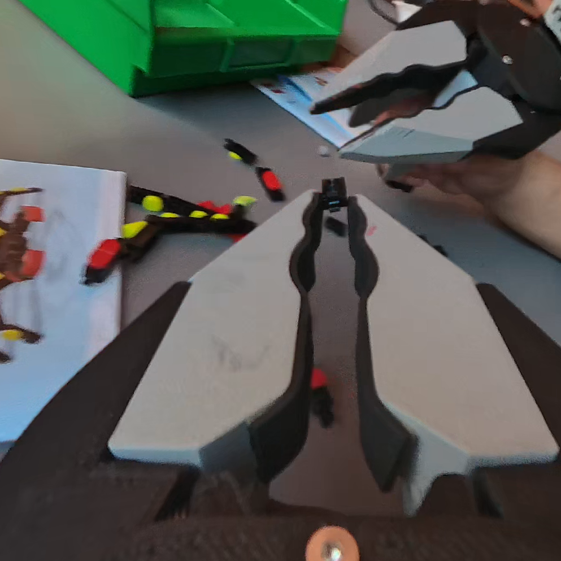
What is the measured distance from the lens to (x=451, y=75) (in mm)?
214

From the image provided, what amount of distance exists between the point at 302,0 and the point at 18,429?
394 mm

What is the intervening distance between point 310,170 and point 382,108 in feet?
0.30

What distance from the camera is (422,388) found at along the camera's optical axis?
0.07 metres

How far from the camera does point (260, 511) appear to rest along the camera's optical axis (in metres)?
0.16

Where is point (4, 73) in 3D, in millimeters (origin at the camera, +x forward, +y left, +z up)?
(270, 153, 119)

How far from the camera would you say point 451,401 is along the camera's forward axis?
0.07m

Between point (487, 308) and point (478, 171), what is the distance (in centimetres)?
23.4

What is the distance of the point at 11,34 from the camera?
0.30 m

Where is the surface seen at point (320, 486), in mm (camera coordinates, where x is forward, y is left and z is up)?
(177, -17, -76)

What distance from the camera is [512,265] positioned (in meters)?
0.34

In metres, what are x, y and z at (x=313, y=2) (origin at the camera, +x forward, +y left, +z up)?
(0.386, -0.032, 0.250)

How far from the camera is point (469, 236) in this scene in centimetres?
34.2

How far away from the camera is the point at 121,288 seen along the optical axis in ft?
0.67

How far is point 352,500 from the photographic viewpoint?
17.7 cm
